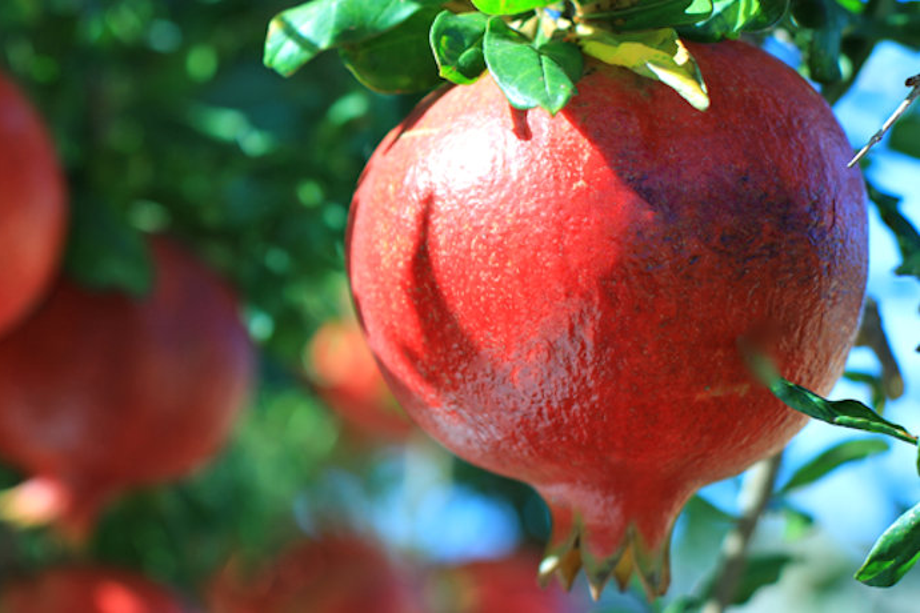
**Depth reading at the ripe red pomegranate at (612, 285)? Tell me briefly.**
Estimated at 297mm.

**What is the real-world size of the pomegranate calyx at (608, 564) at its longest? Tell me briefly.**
Best guess, 23mm.

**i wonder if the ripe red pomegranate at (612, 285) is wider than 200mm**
No

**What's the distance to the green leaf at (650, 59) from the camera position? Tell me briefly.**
About 302mm.

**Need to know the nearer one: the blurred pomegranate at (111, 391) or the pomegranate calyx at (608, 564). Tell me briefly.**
Pretty sure it's the pomegranate calyx.

